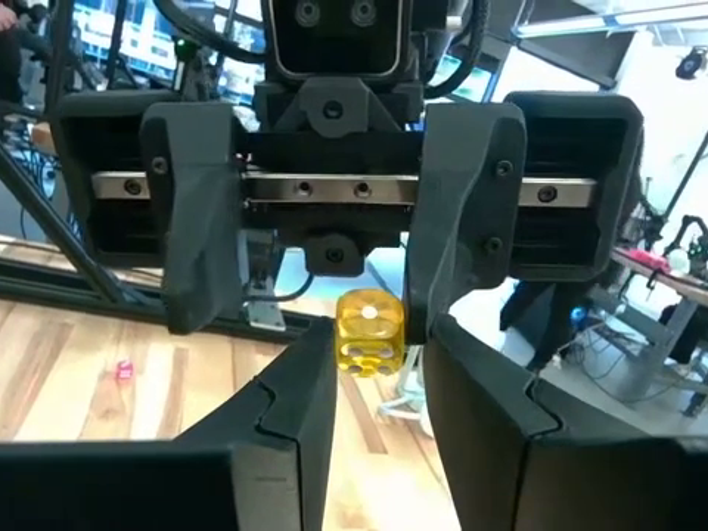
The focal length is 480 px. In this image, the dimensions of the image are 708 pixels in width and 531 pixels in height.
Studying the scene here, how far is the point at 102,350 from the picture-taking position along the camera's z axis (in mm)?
524

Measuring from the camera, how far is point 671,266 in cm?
331.8

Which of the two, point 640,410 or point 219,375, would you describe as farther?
point 640,410

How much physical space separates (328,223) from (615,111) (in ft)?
0.313

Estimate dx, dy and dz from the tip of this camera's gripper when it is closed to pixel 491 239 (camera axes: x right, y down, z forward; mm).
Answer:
(34, -26, 39)

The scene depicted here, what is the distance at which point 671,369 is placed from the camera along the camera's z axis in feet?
10.773

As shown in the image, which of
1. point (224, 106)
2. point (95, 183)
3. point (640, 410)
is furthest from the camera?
point (640, 410)

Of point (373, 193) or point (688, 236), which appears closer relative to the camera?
point (373, 193)

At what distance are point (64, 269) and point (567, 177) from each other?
642mm

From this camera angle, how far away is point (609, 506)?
0.044 metres

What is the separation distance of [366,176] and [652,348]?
3721 mm

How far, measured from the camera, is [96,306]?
22.92 inches

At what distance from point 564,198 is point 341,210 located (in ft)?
0.238

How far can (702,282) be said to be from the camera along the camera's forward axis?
3.182 m

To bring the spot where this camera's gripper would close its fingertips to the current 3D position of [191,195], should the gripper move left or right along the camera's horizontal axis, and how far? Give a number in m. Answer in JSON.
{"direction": "left", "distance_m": 0.049}

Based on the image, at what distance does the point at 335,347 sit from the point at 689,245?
13.223 feet

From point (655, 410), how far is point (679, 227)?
4.421ft

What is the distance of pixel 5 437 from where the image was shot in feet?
1.240

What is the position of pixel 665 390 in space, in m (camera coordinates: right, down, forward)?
(2.191, 0.876, 3.406)

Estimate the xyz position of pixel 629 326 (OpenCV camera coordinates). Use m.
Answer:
(1.948, 0.434, 3.436)

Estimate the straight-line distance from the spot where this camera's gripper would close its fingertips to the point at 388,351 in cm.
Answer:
0.9

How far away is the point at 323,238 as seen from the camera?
172mm

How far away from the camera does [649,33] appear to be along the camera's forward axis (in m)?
4.299

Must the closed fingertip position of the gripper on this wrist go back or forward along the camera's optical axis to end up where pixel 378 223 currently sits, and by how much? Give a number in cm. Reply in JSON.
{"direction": "forward", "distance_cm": 5.8}

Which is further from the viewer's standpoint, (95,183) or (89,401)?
(89,401)

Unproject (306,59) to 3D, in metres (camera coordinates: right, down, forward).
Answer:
(-0.017, -0.072, 0.166)

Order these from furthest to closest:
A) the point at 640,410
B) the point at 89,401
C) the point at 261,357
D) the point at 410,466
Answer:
the point at 640,410
the point at 261,357
the point at 410,466
the point at 89,401
